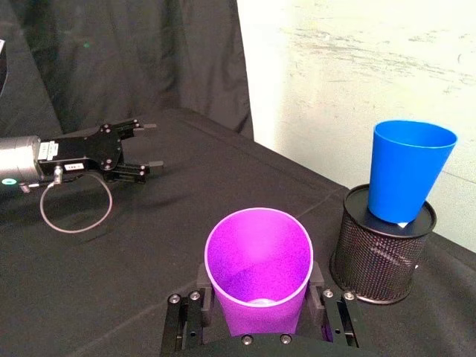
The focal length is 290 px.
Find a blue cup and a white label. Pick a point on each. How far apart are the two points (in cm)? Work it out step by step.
Blue cup: at (412, 150), depth ~ 22.7 cm
White label: at (71, 166), depth ~ 37.3 cm
Offset across the image ~ 34.9 cm
Depth offset = 37.3 - 22.7 = 14.6 cm
Straight-line distance = sqrt(offset across the image**2 + depth offset**2) = sqrt(34.9**2 + 14.6**2) = 37.8 cm
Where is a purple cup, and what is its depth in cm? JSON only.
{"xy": [258, 249], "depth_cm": 17.5}
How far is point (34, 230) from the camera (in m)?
0.430
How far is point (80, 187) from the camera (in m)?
0.520
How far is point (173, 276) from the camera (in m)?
0.351
